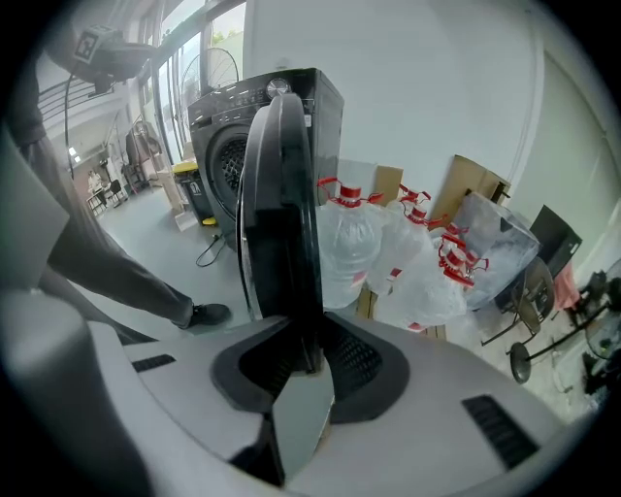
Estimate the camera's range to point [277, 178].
8.8 cm
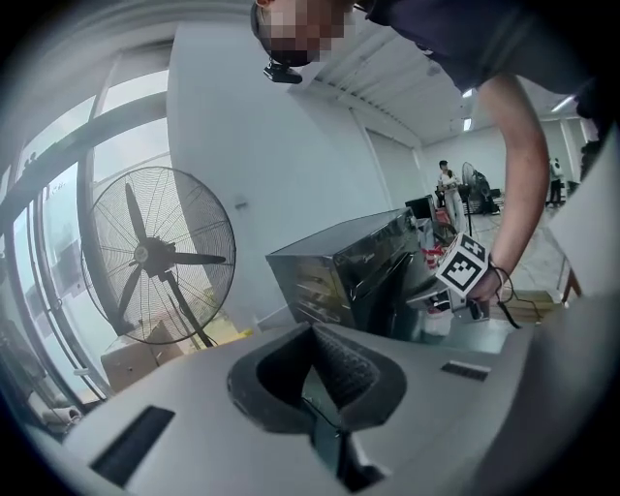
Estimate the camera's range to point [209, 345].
54.1 cm
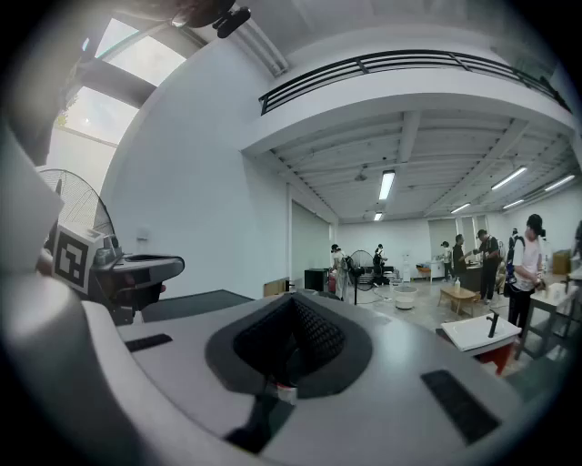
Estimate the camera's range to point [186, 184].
103.3 cm
